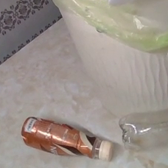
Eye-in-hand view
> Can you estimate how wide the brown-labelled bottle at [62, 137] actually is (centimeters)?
5.1 centimeters.
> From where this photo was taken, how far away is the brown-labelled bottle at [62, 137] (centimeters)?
50.6 centimeters.
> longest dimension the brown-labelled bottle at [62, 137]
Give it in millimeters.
167 millimeters.
